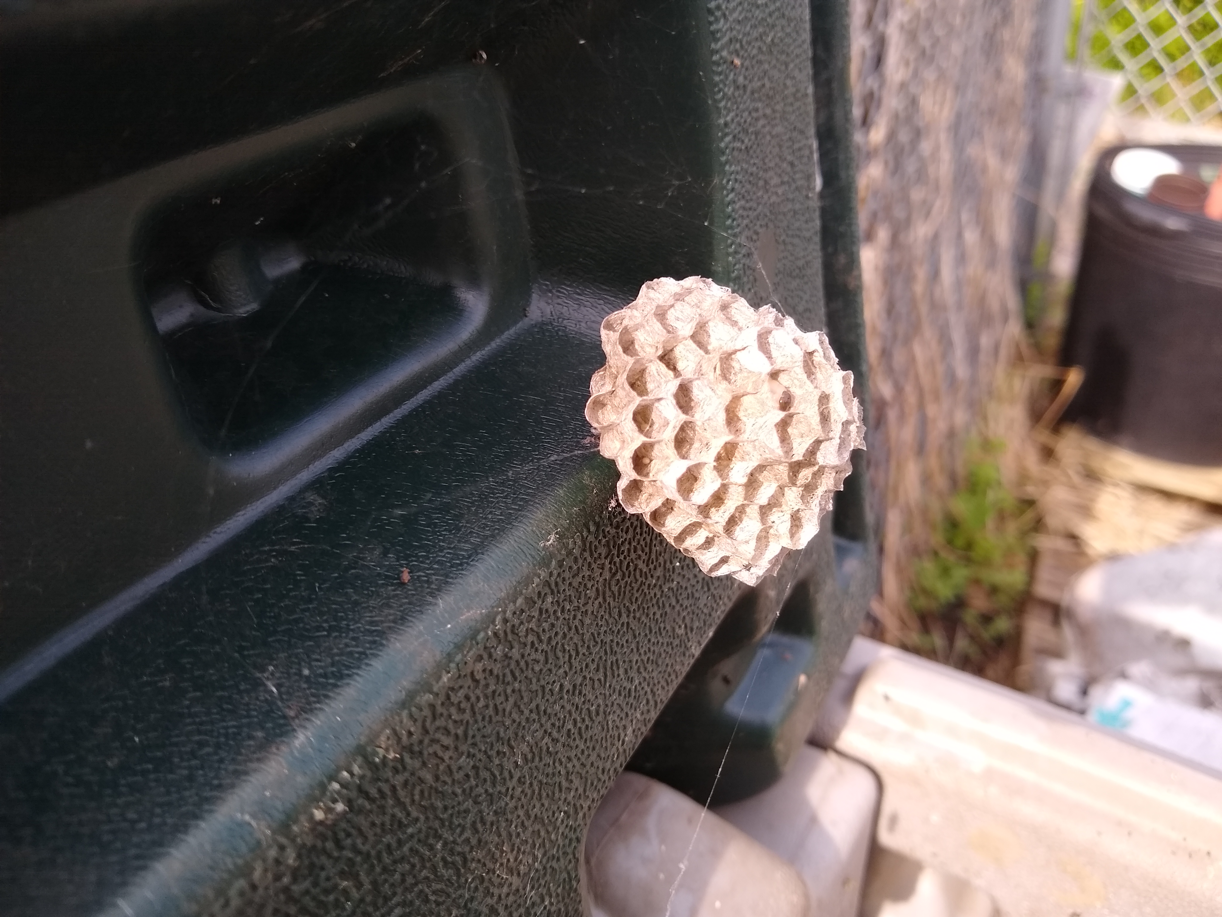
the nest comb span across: 5 centimeters
